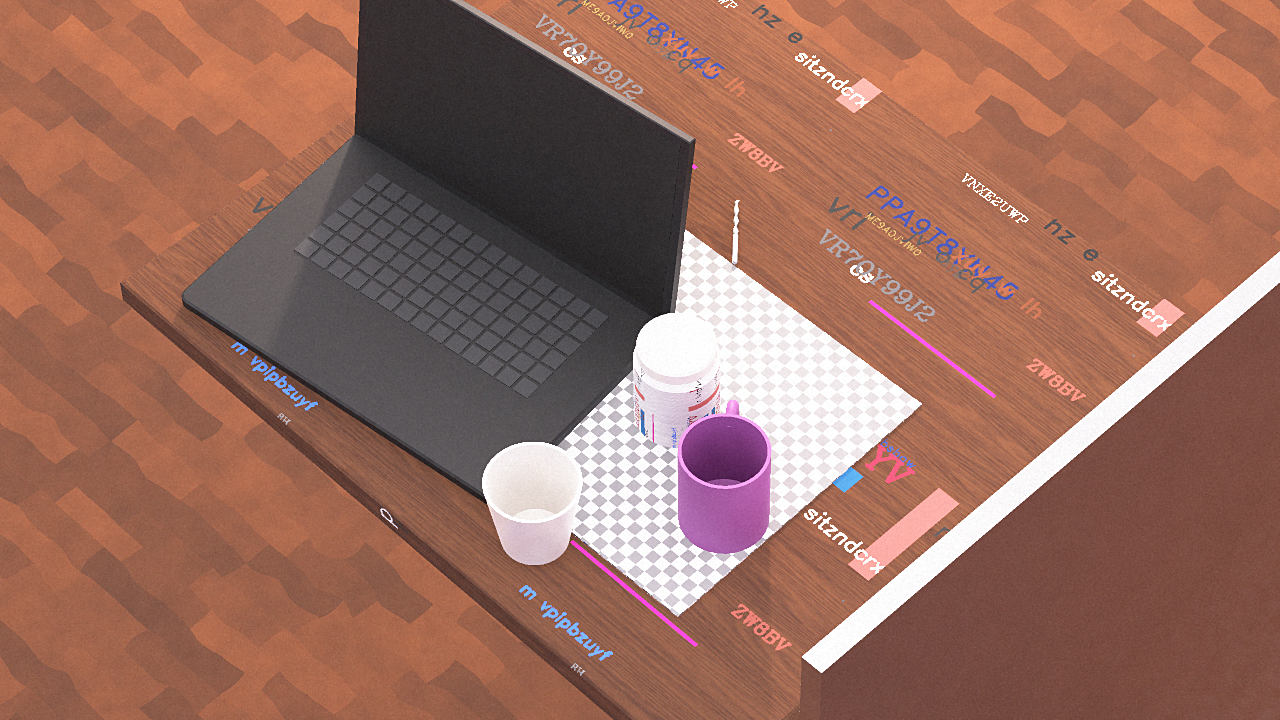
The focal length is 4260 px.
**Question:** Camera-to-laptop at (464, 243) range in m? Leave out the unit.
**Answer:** 3.72

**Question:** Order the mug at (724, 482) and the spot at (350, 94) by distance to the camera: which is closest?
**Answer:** mug at (724, 482)

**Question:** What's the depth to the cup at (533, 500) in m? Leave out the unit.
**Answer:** 3.55

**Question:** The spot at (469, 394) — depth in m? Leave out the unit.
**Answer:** 3.62

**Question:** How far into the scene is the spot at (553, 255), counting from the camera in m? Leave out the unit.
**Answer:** 3.71

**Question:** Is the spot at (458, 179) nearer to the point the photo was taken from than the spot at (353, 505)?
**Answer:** yes

